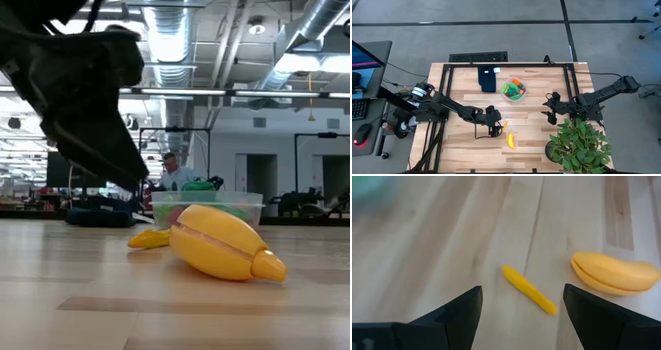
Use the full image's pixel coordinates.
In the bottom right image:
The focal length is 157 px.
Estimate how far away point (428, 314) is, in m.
0.066
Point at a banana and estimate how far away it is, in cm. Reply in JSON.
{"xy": [615, 271], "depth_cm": 14.7}
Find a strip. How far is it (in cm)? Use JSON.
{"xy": [528, 290], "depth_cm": 15.3}
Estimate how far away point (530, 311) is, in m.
0.154
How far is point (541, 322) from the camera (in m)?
0.151
